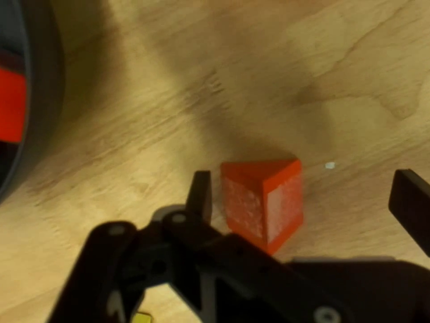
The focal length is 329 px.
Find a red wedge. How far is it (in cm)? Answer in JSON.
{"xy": [263, 202], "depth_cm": 16.6}
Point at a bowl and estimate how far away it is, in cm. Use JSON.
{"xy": [44, 90], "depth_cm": 14.3}
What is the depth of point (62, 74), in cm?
16.6
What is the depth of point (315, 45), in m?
0.181
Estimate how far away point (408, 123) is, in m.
0.189
